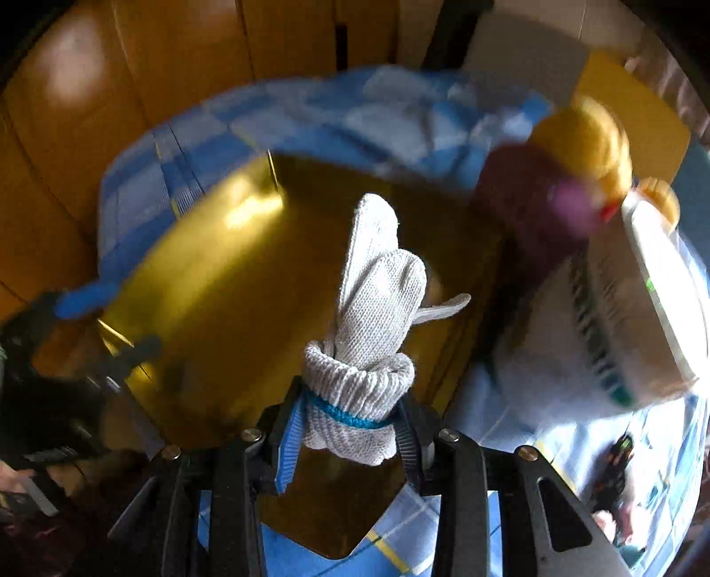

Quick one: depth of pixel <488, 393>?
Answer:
19.9 cm
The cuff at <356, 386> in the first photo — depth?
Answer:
9.3 cm
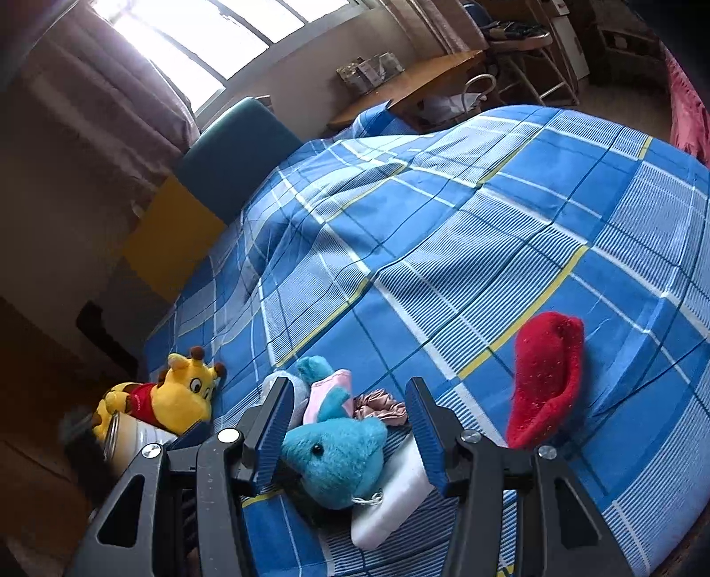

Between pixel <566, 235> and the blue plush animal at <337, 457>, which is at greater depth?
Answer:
Pixel <566, 235>
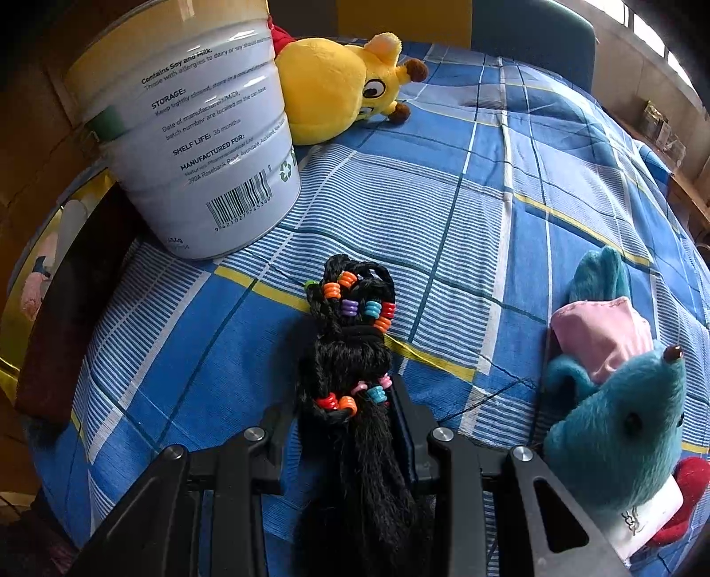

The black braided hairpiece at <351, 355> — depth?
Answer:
10.1 cm
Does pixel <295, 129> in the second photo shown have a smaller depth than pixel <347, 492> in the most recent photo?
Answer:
No
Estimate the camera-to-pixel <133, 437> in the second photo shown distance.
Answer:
22.5 cm
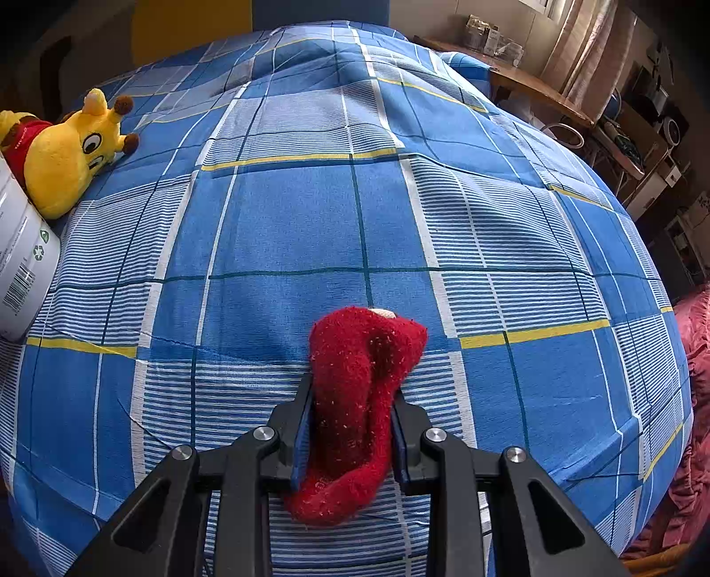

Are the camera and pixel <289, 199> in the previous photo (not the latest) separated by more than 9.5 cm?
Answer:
Yes
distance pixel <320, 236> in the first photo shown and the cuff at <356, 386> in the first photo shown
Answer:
20.6 cm
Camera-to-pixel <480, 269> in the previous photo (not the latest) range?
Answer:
15.0 cm
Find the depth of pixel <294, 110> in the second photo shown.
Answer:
92.4 cm
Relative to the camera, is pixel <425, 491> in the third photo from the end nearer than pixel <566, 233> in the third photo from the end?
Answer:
Yes
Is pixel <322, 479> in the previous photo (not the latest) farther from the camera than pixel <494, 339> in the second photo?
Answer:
No
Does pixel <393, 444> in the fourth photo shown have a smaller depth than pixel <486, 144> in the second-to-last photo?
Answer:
Yes
